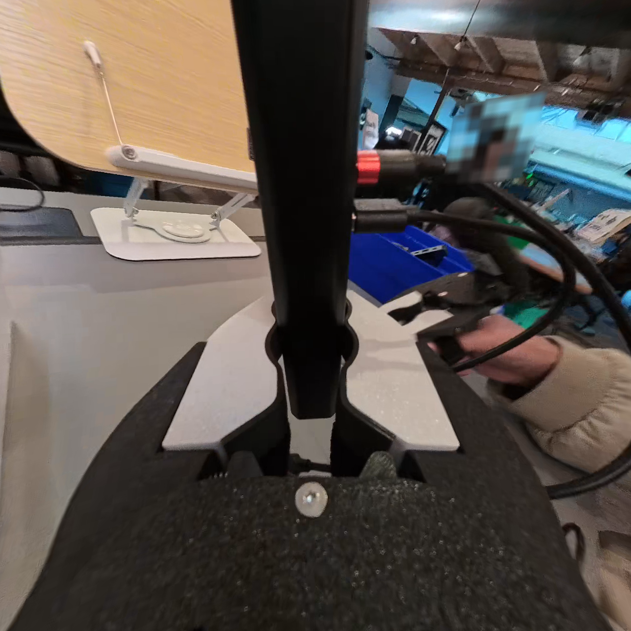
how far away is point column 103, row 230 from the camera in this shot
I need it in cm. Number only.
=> 37.3
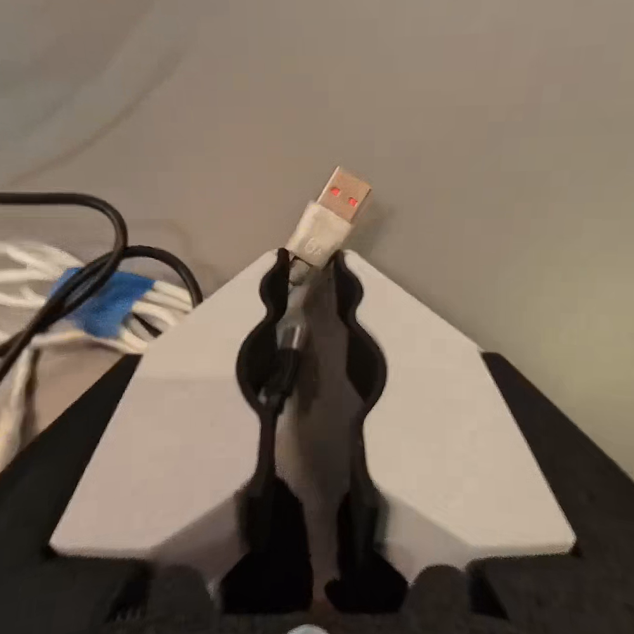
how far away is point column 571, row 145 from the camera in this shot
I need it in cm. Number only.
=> 16.0
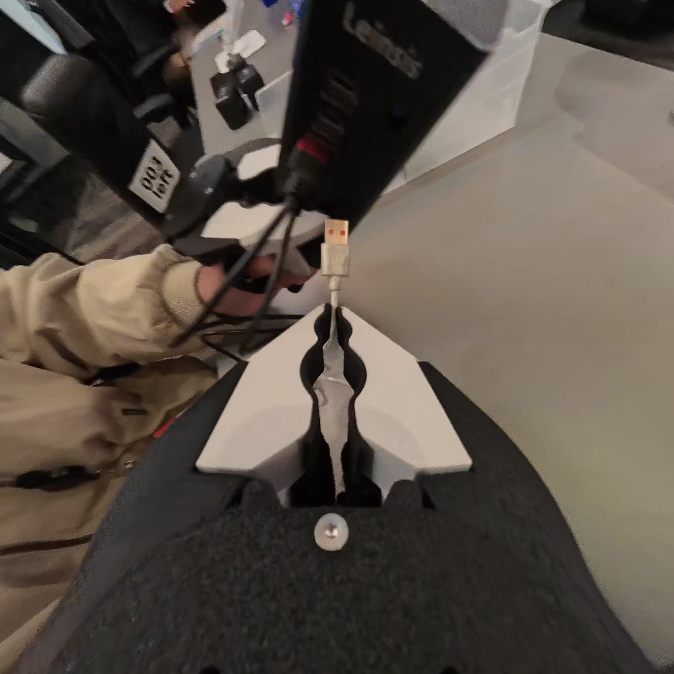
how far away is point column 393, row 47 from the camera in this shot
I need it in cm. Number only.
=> 7.8
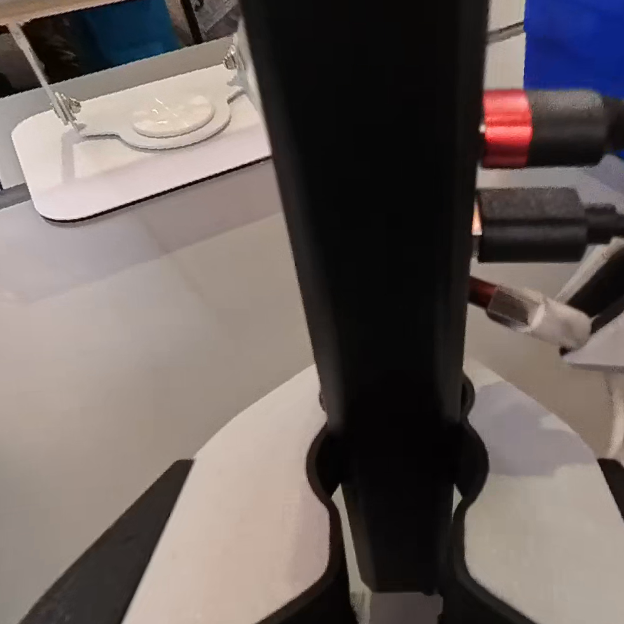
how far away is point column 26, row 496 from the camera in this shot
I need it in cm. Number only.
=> 23.6
